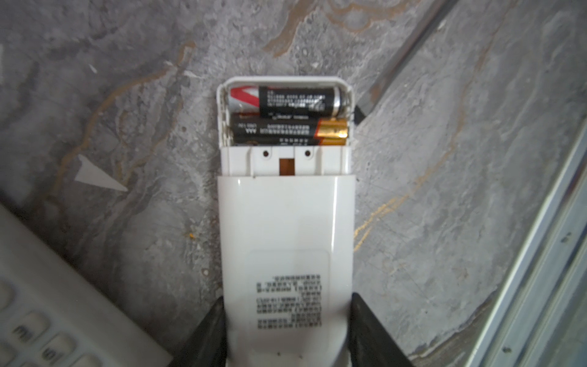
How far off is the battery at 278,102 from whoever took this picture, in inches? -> 3.1 in or so.
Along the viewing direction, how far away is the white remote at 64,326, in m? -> Roughly 0.068 m from the viewpoint.
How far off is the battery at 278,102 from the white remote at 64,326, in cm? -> approx 10.2 cm
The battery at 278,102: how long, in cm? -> close to 4.6 cm
